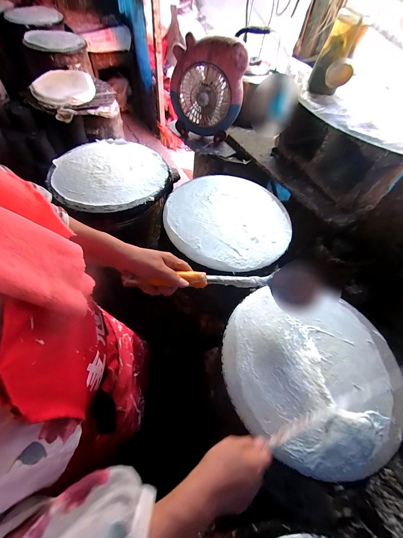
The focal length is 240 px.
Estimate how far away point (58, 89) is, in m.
1.425
